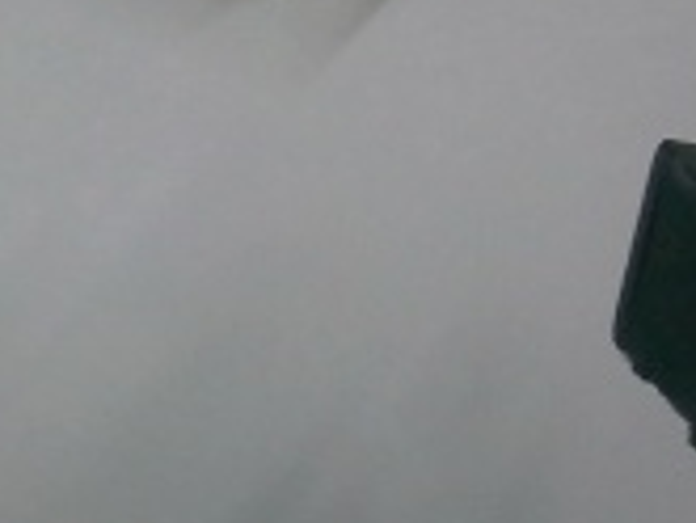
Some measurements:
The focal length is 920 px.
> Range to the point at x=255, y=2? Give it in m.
0.22
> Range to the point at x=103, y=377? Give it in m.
0.16
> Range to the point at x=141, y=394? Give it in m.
0.16
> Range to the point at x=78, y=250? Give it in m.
0.18
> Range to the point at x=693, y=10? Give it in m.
0.22
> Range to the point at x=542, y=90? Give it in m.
0.21
